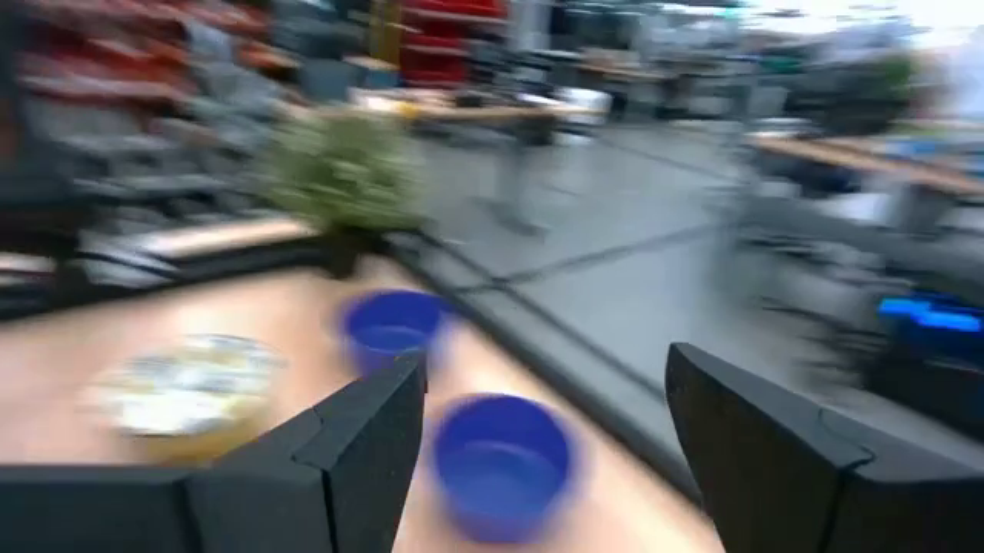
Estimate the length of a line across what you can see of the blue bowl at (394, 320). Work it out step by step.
Physical size ≈ 10.3 cm
Edge pixels: (346, 337), (441, 323)
Size in pixels = √((441 - 346)² + (337 - 323)²) = 96 px
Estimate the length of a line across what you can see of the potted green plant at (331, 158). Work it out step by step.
Physical size ≈ 16.1 cm
Edge pixels: (301, 118), (387, 231)
Size in pixels = √((387 - 301)² + (231 - 118)²) = 142 px
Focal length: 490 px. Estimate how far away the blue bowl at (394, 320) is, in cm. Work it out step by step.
Depth = focal length · physical size / size in pixels = 490 · 10.3 / 96 = 52.6 cm
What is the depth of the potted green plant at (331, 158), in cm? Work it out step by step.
Depth = focal length · physical size / size in pixels = 490 · 16.1 / 142 = 55.6 cm
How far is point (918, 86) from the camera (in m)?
2.364
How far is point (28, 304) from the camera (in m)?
0.519
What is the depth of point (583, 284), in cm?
263.9
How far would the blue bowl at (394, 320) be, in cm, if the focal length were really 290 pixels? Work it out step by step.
Depth = focal length · physical size / size in pixels = 290 · 10.3 / 96 = 31.1 cm
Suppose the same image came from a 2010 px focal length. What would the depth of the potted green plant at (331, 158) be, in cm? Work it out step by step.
Depth = focal length · physical size / size in pixels = 2010 · 16.1 / 142 = 227.9 cm
